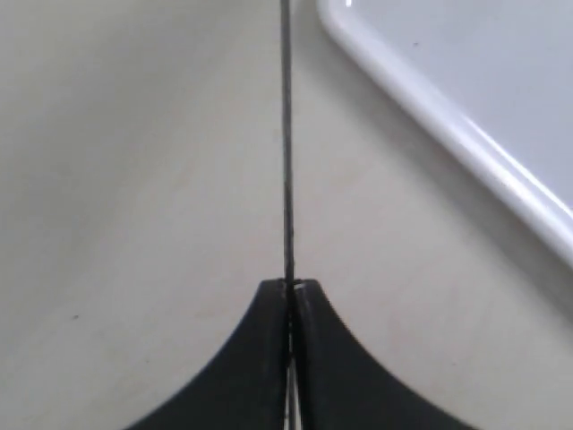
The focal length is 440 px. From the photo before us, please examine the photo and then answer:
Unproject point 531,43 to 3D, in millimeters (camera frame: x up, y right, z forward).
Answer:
(69, 113, 204)

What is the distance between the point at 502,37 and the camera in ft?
0.679

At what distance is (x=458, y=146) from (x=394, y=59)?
0.053 m

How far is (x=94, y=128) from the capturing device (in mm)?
254

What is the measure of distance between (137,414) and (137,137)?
5.61 inches

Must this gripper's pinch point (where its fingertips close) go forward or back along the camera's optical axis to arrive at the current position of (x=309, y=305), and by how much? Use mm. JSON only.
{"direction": "back", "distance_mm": 21}

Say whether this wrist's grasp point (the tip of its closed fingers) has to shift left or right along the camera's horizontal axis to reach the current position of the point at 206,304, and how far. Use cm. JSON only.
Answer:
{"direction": "left", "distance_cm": 4.1}

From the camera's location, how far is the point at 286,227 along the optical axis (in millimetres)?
217

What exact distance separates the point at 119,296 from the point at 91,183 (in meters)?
0.065

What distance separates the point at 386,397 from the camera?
6.6 centimetres

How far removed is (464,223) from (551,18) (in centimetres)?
10.2

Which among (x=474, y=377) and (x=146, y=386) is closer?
(x=474, y=377)

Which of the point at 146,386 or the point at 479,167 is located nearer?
the point at 479,167

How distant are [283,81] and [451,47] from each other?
0.273 ft

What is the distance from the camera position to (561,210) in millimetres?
190

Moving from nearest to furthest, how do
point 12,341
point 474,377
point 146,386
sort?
point 474,377 → point 146,386 → point 12,341

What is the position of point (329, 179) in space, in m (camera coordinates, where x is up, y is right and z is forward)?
(0.008, 0.022, 0.216)

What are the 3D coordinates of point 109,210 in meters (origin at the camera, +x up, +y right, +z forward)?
(-0.009, -0.096, 0.242)

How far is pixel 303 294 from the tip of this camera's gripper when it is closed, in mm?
17

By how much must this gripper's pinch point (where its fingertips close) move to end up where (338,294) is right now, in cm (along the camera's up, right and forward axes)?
(-1.4, 2.4, 8.6)

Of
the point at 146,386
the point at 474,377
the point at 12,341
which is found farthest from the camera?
the point at 12,341

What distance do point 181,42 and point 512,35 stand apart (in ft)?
0.558

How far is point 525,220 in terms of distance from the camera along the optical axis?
0.619 ft

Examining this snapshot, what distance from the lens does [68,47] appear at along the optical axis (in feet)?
0.881

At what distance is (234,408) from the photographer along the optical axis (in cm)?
6.3

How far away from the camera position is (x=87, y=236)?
0.242 meters

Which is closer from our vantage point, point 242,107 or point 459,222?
point 459,222
